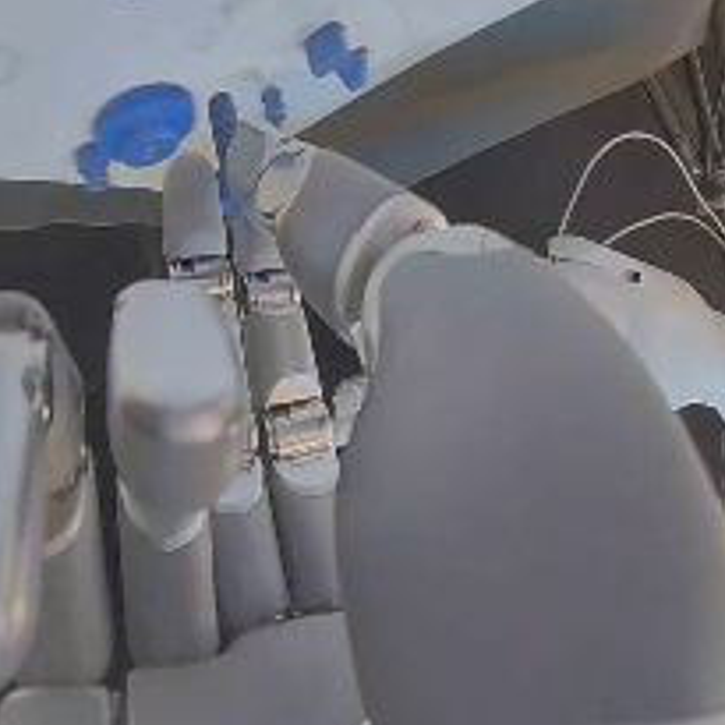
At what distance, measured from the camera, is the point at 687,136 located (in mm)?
611

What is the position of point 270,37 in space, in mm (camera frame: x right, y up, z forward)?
(-51, 142, 234)

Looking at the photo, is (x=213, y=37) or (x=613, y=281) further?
(x=613, y=281)

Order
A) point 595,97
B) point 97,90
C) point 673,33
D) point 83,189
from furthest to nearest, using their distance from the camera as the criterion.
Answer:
point 595,97 > point 673,33 > point 83,189 > point 97,90

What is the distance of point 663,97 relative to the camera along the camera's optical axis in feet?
2.001

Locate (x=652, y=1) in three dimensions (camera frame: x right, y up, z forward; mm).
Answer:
(269, 264, 342)

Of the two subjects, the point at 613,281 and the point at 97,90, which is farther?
the point at 613,281

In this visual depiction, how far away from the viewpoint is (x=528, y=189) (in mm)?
718

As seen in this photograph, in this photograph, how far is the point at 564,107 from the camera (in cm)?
61.7

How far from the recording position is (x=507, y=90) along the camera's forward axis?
1.546 feet

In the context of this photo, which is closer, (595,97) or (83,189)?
(83,189)

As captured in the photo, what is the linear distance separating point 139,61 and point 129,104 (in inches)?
0.96

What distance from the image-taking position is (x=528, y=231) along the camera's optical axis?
737 mm

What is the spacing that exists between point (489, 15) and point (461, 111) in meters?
0.205

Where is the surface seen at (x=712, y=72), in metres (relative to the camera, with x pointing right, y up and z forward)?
(0.548, 0.356, 0.568)

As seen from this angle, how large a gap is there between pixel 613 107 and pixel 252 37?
63.6 centimetres

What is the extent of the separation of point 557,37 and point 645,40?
176mm

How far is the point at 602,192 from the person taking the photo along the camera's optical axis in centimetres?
68.3

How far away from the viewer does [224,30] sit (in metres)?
0.213

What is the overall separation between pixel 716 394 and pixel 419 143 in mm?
401

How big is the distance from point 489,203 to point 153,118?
61.3 cm

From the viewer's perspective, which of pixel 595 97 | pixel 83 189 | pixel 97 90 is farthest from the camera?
pixel 595 97

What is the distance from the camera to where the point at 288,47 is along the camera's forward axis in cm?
25.0
